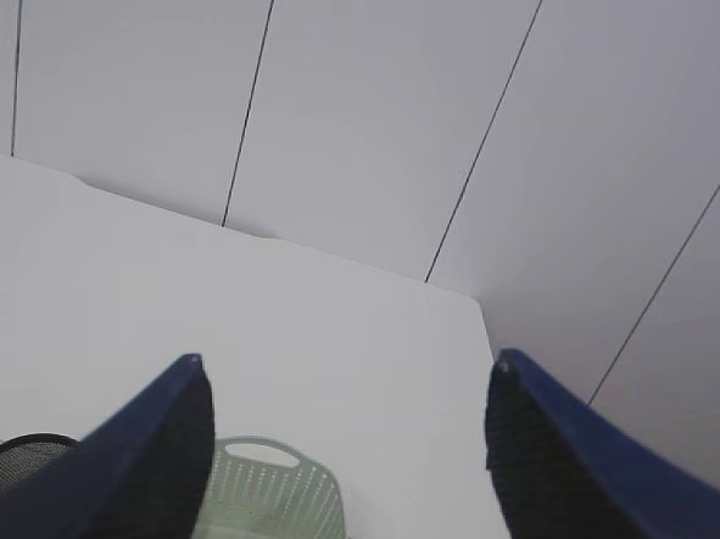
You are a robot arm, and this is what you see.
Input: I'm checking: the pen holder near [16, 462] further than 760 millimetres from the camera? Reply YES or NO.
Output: NO
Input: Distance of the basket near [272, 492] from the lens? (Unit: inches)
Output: 22.3 inches
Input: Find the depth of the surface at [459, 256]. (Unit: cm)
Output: 109.5 centimetres
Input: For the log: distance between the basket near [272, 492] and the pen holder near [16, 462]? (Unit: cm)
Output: 21.6 centimetres
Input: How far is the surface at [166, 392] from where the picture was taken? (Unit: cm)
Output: 9.9 centimetres
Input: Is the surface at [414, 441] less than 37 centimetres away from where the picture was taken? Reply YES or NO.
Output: NO
